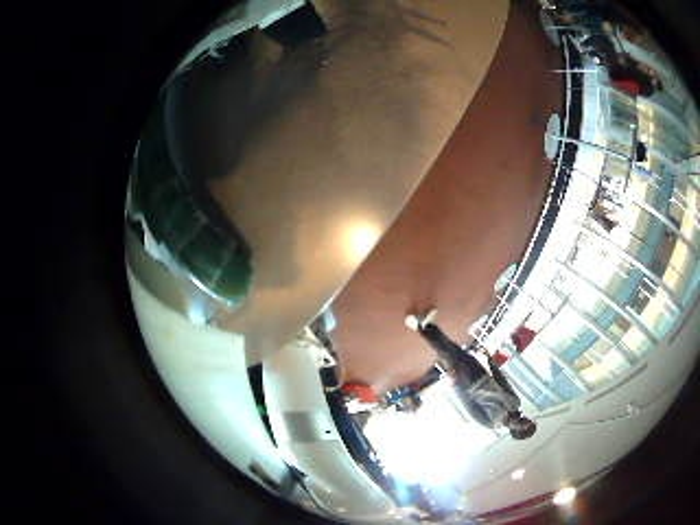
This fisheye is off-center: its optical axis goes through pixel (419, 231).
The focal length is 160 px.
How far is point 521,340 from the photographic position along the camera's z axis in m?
2.213

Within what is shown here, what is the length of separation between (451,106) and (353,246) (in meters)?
0.094

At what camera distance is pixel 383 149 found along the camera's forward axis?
71 mm

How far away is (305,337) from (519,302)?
399.3cm

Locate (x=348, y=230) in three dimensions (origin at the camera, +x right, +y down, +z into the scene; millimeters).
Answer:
(-37, 0, 82)

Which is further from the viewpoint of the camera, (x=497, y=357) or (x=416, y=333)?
(x=497, y=357)

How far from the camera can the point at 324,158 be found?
0.060 meters

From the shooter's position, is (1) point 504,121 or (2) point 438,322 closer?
(1) point 504,121

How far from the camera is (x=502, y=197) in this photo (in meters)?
1.445

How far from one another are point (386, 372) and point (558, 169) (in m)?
3.984

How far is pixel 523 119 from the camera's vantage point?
1.126m

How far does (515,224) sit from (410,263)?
1431 mm

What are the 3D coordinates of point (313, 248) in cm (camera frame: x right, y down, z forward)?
(-5.5, 0.9, 7.5)

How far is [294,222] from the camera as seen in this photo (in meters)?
0.065

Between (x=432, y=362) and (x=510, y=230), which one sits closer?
(x=510, y=230)

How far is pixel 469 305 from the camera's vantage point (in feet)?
7.372

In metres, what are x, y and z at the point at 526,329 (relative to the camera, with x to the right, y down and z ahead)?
(1.815, 1.686, 2.235)

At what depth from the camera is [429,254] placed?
1.282 meters

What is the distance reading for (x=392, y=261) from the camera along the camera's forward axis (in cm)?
112.1

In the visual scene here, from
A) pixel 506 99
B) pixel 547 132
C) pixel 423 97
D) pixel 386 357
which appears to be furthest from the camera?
pixel 386 357

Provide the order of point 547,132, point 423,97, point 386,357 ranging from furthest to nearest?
point 386,357, point 547,132, point 423,97

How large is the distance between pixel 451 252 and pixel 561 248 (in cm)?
230.0

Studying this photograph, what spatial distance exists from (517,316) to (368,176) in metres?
4.285
